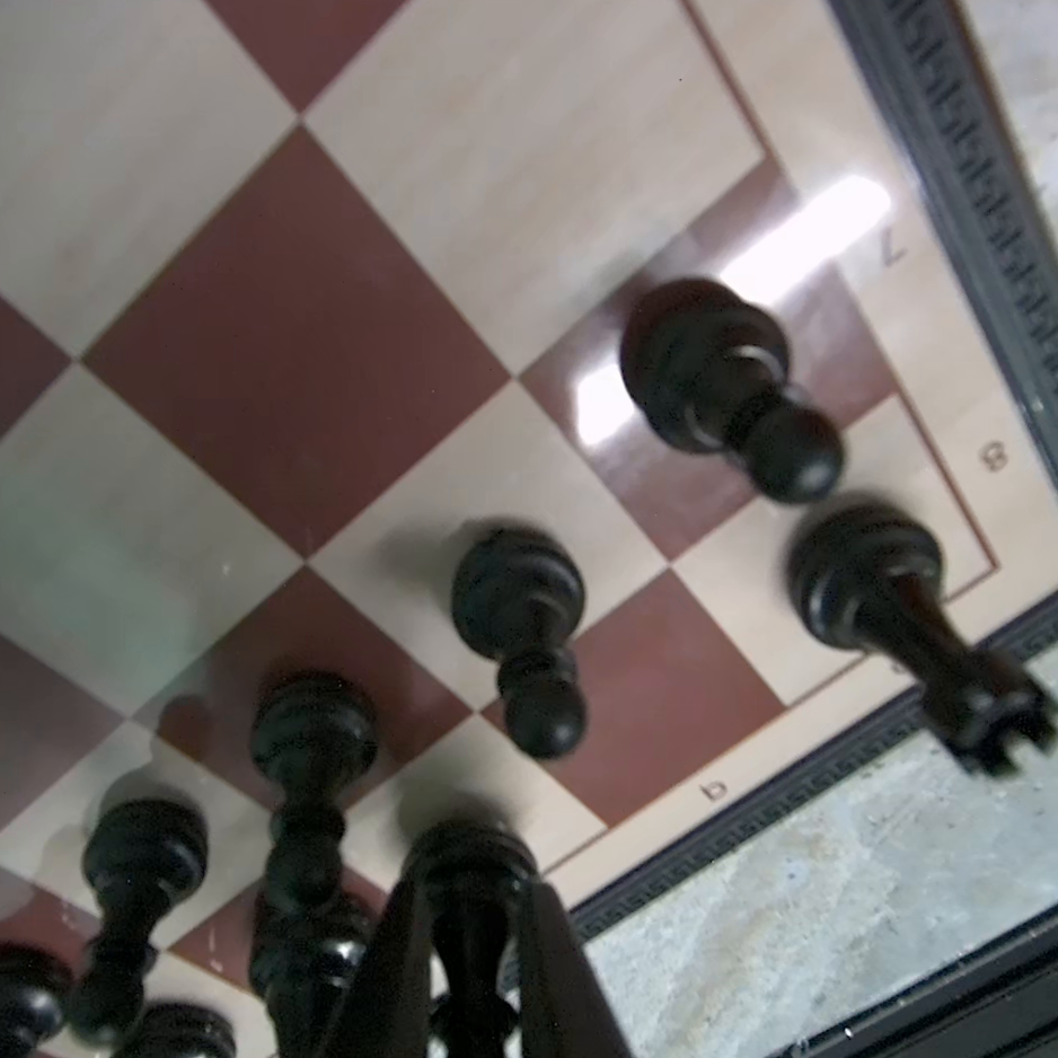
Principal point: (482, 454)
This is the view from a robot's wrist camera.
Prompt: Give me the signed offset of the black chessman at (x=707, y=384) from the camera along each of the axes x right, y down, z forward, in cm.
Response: 2.3, -0.9, 7.3

